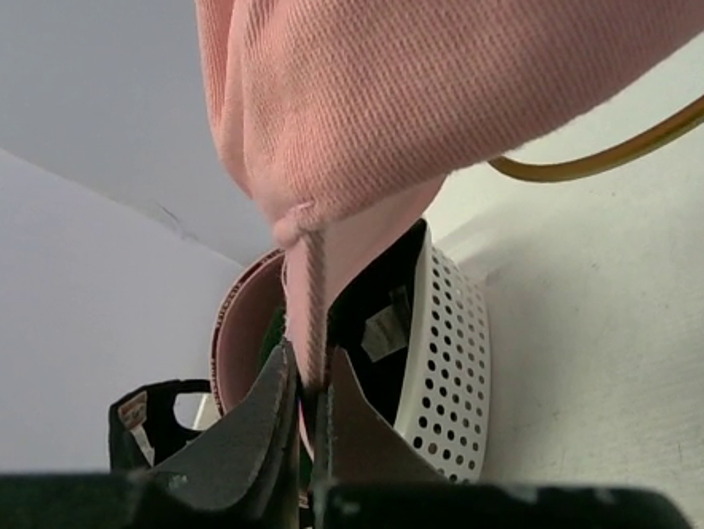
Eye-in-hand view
* **the pink fabric at (475, 40) distance from lens (centimeters):** 8.7
* **3D dist the spot at (69, 142) to the spot at (508, 419) (centimeters):** 68.7
* **the spot at (102, 258) depth estimate (centimeters):** 86.0
* **measured distance the spot at (564, 525) to the pink fabric at (475, 40) (centimeters):** 7.0
